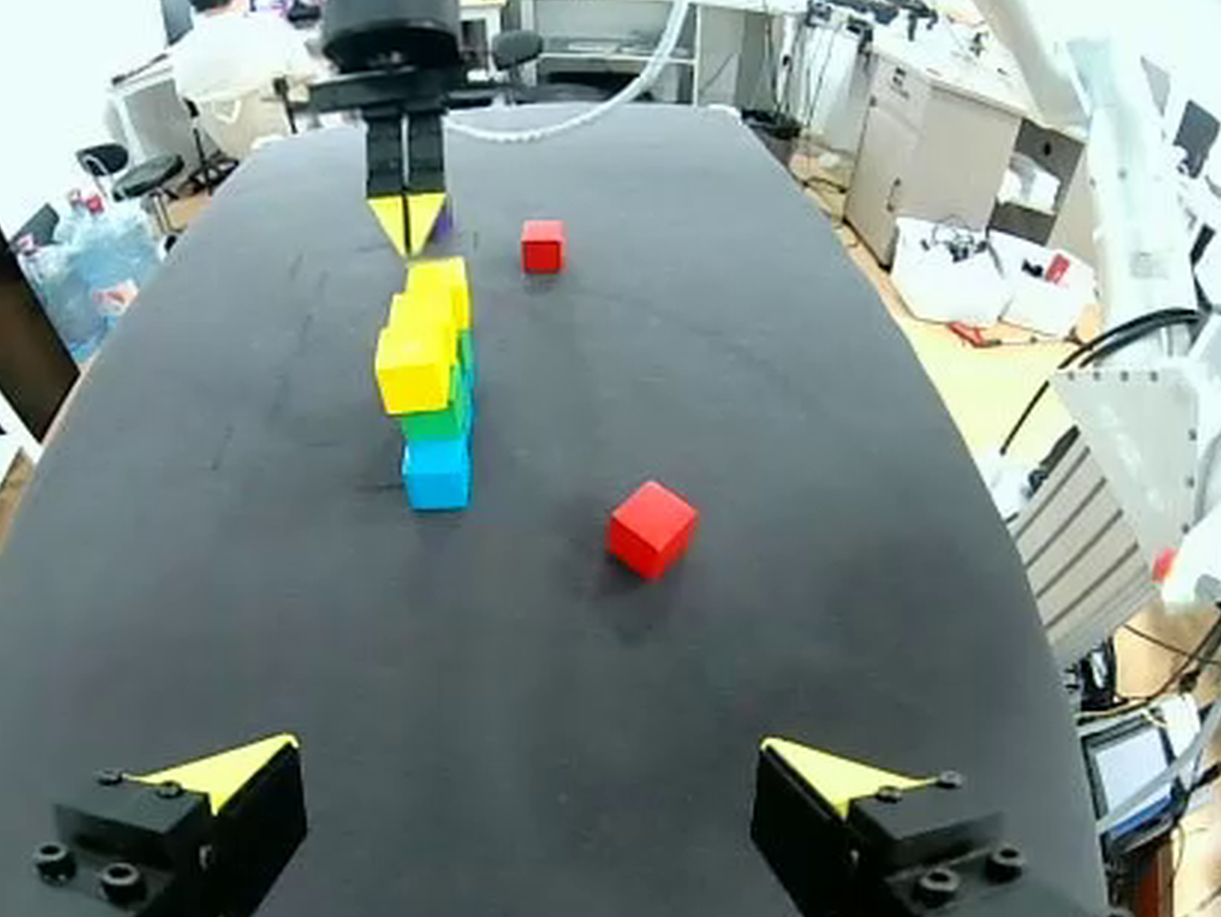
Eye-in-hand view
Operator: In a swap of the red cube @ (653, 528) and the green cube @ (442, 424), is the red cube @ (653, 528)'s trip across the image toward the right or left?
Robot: left
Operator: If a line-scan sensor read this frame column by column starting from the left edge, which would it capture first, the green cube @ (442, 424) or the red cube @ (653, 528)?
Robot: the green cube
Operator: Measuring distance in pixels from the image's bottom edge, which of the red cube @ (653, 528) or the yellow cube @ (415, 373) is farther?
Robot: the yellow cube
